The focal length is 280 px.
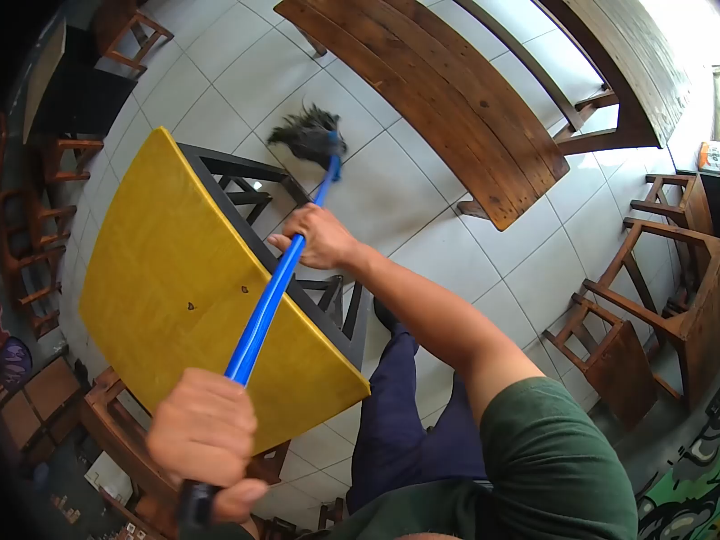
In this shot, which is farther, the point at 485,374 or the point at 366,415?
the point at 366,415

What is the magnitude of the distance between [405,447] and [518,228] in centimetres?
98.5

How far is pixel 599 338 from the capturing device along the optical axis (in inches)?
46.38

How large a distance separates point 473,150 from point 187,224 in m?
0.653

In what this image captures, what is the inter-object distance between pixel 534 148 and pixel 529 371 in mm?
637

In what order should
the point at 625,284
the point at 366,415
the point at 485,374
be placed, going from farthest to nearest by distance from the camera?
1. the point at 625,284
2. the point at 366,415
3. the point at 485,374

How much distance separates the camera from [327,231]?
397 millimetres

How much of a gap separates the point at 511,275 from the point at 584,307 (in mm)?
424

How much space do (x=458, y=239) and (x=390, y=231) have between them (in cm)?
29.4

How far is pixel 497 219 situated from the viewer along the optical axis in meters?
0.659

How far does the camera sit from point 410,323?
35.5cm

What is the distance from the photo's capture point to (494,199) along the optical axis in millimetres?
648

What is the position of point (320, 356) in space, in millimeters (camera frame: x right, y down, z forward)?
(-62, 133, 411)

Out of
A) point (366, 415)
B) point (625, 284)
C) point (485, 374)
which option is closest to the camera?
point (485, 374)

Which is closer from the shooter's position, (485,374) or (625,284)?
(485,374)

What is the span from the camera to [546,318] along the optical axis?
46.14 inches

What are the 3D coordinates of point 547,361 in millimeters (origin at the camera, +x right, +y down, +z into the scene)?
(1008, 494, 1190)

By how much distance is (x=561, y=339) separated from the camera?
1.032m

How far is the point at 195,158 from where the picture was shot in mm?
438

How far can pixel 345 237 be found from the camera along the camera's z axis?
1.340ft

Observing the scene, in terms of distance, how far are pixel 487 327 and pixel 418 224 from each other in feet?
2.744

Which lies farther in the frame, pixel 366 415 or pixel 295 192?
pixel 295 192

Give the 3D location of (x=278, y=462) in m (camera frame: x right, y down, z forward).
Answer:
(-0.447, 0.976, 1.124)
